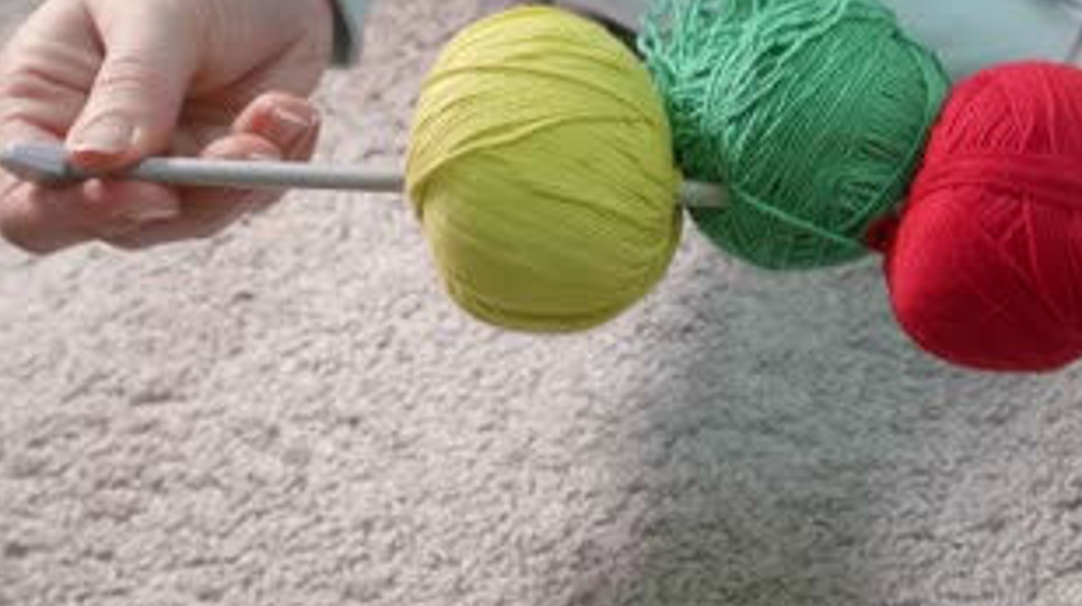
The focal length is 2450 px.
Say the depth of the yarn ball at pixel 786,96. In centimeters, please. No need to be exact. 55cm
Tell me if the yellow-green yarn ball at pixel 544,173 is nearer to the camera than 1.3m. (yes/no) yes
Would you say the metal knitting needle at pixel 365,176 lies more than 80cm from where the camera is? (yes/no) no
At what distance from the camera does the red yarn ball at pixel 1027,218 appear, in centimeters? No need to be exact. 54cm
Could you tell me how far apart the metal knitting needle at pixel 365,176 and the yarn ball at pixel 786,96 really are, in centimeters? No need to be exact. 10cm
